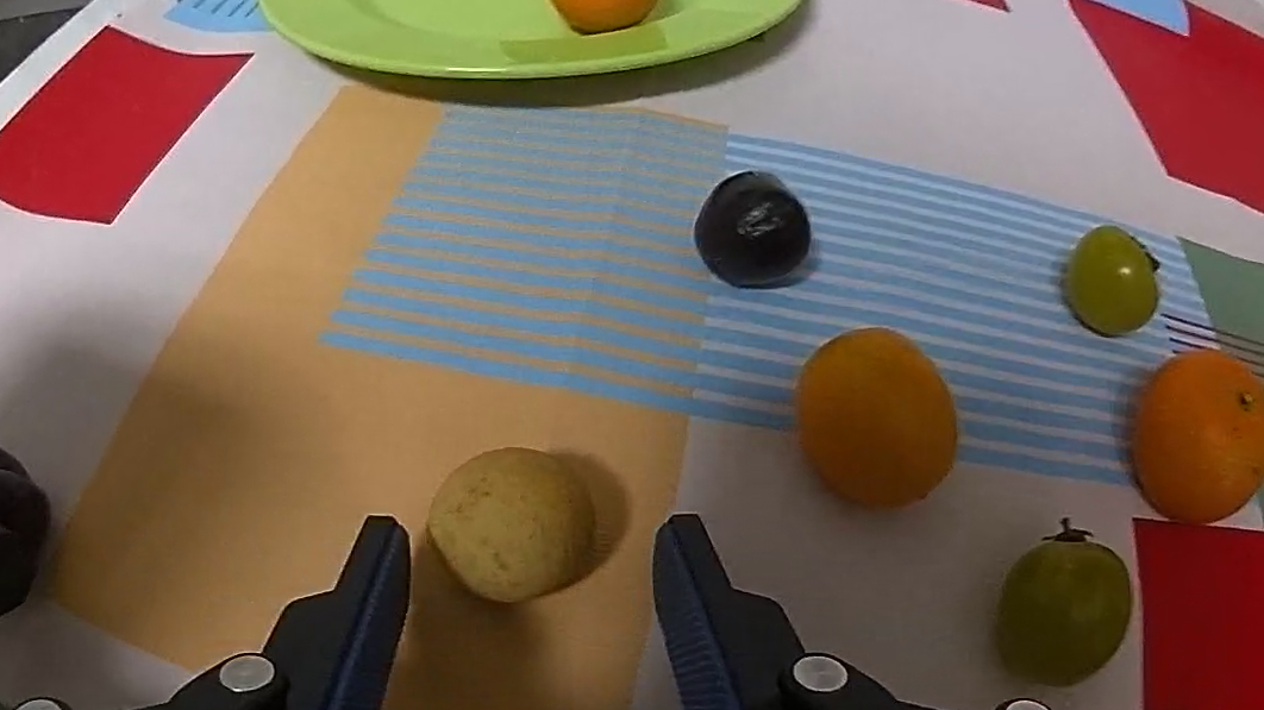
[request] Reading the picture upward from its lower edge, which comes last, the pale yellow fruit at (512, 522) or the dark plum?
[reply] the dark plum
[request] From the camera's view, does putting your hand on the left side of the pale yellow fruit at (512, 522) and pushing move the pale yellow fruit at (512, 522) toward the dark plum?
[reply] yes
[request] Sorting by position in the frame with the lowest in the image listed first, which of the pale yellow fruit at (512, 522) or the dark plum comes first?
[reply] the pale yellow fruit
